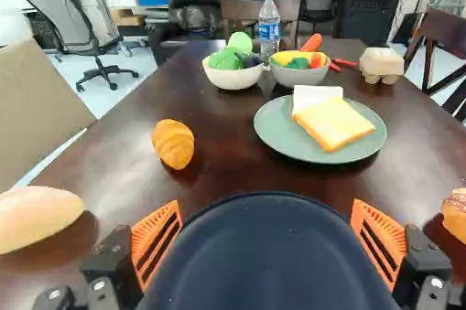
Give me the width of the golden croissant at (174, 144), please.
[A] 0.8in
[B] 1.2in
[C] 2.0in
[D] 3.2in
[D] 3.2in

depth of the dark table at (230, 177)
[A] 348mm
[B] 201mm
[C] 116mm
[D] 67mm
[A] 348mm

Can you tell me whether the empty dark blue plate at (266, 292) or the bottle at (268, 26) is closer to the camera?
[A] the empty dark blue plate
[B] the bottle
[A] the empty dark blue plate

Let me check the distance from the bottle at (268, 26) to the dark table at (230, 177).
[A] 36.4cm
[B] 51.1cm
[B] 51.1cm

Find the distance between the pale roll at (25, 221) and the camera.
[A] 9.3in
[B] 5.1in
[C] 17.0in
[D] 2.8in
[A] 9.3in

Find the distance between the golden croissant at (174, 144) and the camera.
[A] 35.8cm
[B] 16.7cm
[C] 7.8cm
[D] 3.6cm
[A] 35.8cm

